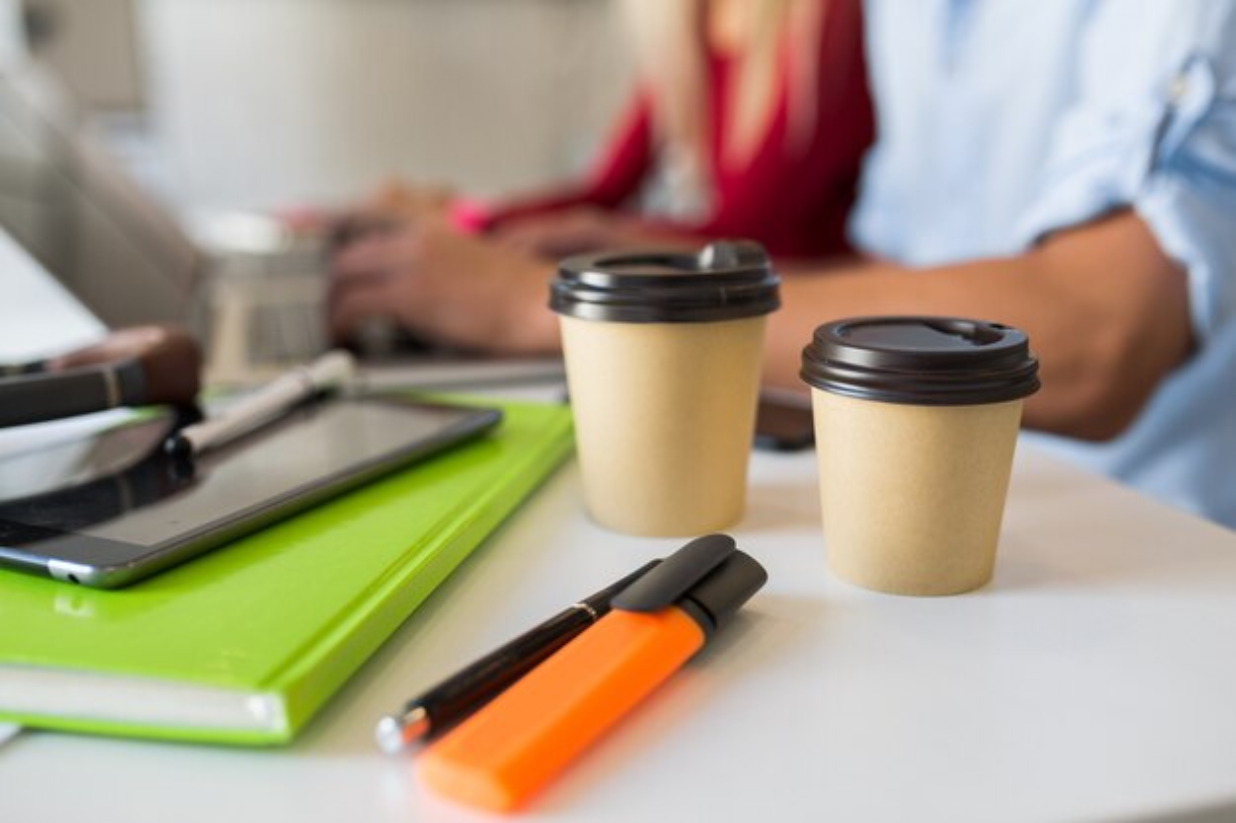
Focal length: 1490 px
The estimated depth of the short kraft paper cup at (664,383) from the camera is 453mm.
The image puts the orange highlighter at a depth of 356mm.
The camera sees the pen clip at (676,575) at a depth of 394mm.
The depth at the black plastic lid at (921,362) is 396mm.
